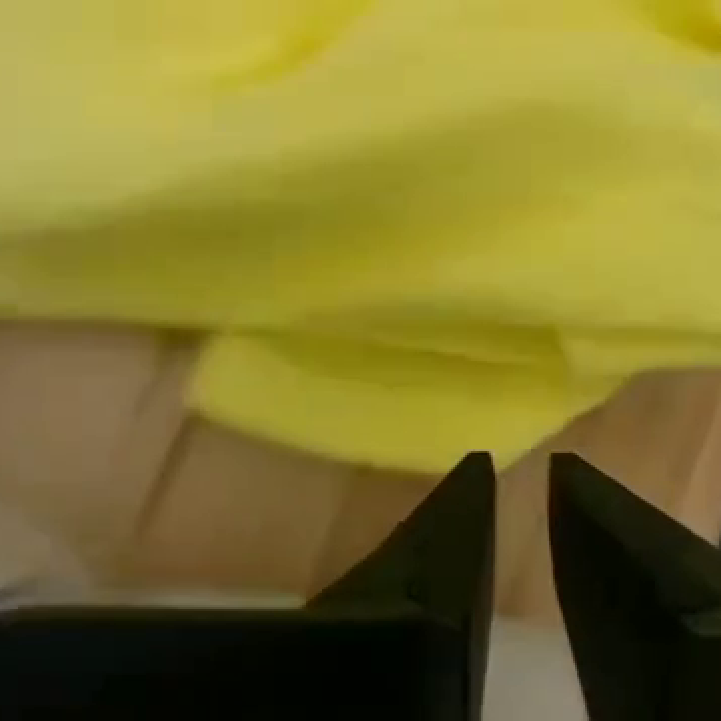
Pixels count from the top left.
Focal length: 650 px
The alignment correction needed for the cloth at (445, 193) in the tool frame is 0.009 m to the left and 0.045 m up.
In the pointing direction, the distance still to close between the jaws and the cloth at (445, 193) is 0.024 m.
